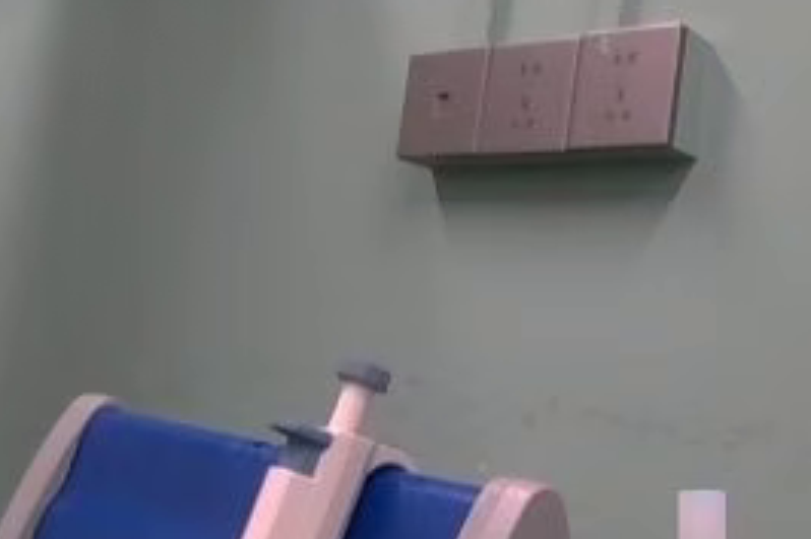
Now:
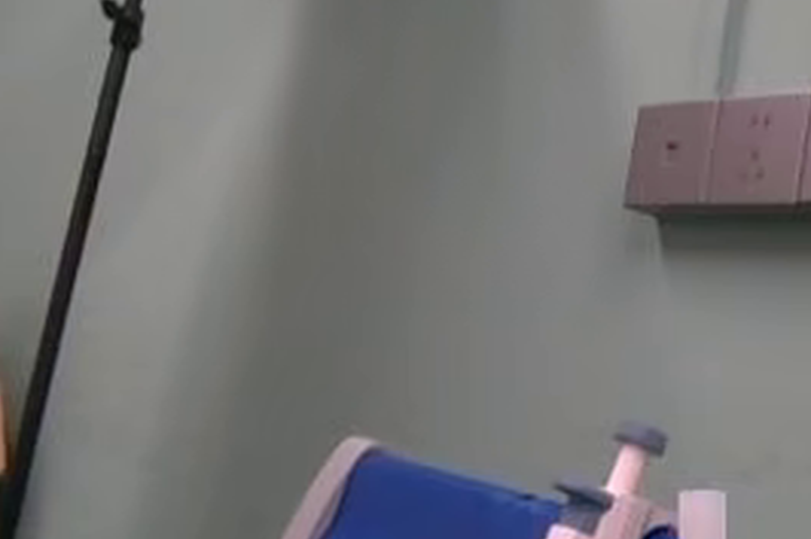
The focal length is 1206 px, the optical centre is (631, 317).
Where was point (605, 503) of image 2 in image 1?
[323, 443]
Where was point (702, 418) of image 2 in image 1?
[481, 370]
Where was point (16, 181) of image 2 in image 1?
out of view
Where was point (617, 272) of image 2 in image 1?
[393, 226]
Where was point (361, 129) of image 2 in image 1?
[127, 84]
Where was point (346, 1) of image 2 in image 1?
out of view
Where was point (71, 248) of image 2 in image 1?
out of view
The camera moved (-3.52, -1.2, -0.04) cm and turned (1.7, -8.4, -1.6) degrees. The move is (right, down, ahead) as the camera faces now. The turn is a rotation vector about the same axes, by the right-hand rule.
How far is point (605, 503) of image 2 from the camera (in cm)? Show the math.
Match in image 1: (323, 443)
Lens distortion: small
Without the rotation = (323, 443) rotated by (-1.7, 8.4, 1.6) degrees = (501, 470)
Shift in x = 501 − 605 = -104 px
Pixels from centre = 501 − 631 = -130 px
Depth = (focal length × move right − pixels from centre × move ahead) ÷ shift = (1206 × (-3.52) − (-130) × (-0.04)) ÷ (-104) = (-4245.12 − 5.2) ÷ (-104) = -4250.32 ÷ (-104) = 40.9 cm
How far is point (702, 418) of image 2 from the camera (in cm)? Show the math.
Match in image 1: (481, 370)
Lens distortion: small
Without the rotation = (481, 370) rotated by (-1.7, 8.4, 1.6) degrees = (657, 404)
Shift in x = 657 − 702 = -45 px
Pixels from centre = 657 − 631 = 26 px
Depth = (focal length × move right − pixels from centre × move ahead) ÷ shift = (1206 × (-3.52) − 26 × (-0.04)) ÷ (-45) = (-4245.12 − (-1.04)) ÷ (-45) = -4244.08 ÷ (-45) = 94.3 cm
